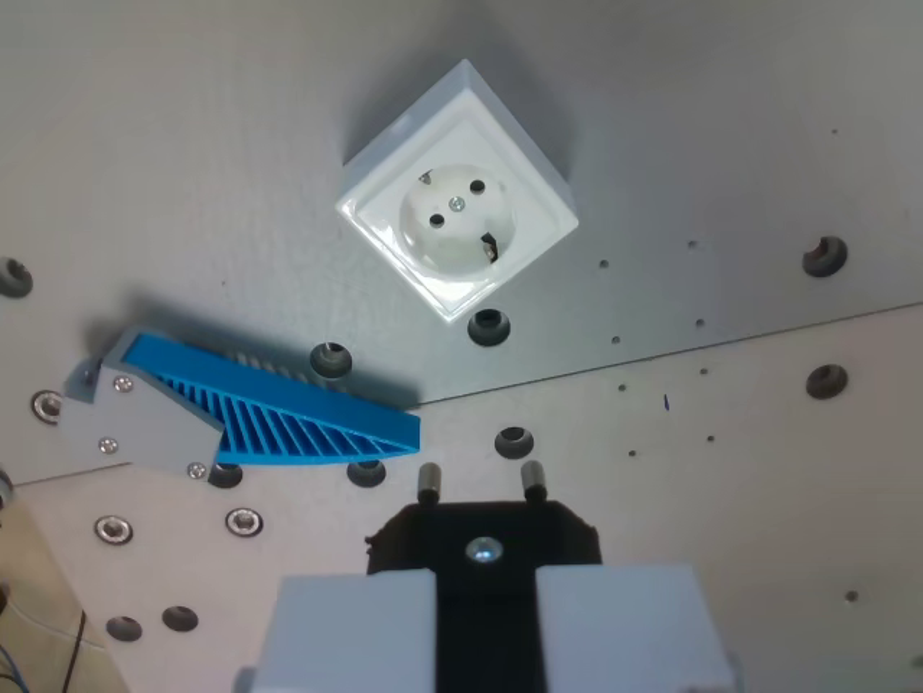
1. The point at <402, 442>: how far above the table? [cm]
Roughly 3.1 cm
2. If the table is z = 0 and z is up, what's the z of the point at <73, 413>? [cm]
Roughly 4.0 cm
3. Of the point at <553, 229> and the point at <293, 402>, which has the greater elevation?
The point at <553, 229>
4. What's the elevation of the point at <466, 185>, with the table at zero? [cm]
Roughly 3.5 cm
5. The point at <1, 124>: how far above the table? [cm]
Roughly 0.0 cm
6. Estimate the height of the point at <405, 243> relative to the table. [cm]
Roughly 5.2 cm
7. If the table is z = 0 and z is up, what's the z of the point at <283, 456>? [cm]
Roughly 3.5 cm
